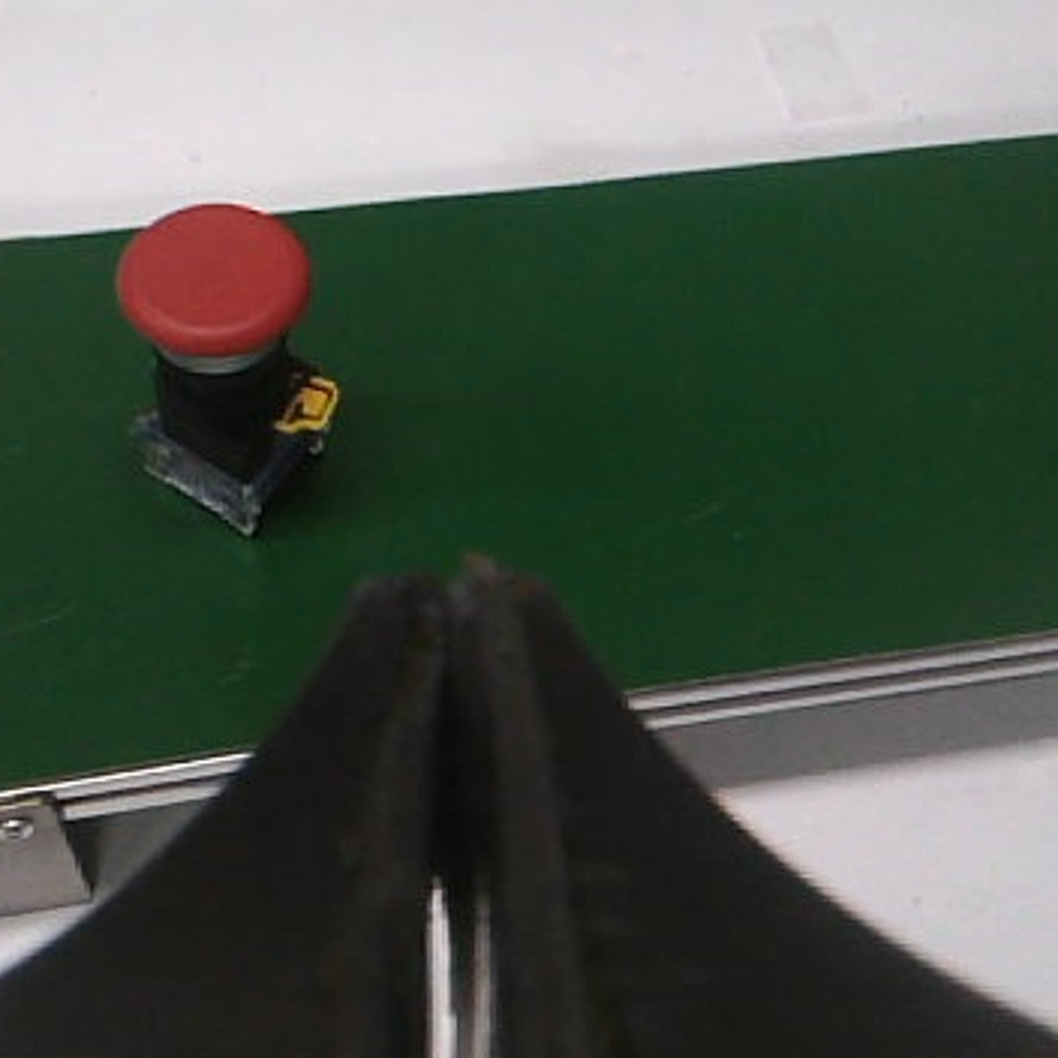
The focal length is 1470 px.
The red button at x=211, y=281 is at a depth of 297 millimeters.
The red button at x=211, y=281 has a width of 38 millimeters.
